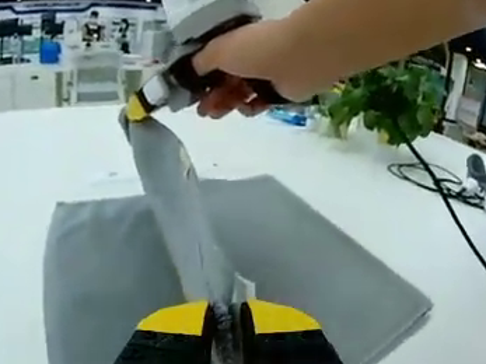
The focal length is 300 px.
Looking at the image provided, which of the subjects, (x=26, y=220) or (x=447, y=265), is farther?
(x=447, y=265)

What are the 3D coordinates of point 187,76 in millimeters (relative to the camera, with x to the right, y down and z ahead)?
(-50, -94, 251)

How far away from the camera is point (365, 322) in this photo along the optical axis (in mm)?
259

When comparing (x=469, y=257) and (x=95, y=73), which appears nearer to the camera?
(x=469, y=257)

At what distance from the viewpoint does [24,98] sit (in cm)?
194.0

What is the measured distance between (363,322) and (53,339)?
0.942 ft

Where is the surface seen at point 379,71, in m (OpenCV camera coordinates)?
(0.388, -0.312, 0.741)

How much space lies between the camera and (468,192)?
24.24 inches

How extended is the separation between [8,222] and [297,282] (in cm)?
37.0

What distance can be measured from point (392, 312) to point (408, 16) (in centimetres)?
28.6

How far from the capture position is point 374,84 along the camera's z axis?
74.5cm

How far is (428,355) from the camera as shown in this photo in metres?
0.22

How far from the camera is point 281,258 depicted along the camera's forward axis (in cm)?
34.7

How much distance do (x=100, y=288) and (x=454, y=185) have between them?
88.6 centimetres

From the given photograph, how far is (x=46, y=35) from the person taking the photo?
4.20 meters

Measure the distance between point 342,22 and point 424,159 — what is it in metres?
0.99

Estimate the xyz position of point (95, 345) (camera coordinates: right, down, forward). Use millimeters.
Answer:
(-119, 134, 194)

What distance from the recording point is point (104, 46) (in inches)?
104.64

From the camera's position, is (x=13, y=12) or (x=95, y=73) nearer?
(x=95, y=73)

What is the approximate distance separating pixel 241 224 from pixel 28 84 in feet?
8.21

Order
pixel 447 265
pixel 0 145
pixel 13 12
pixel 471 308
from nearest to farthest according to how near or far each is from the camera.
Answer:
pixel 471 308 → pixel 447 265 → pixel 0 145 → pixel 13 12

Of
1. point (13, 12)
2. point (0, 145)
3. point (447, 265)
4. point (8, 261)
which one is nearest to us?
point (8, 261)

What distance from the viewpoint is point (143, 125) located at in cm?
29.4
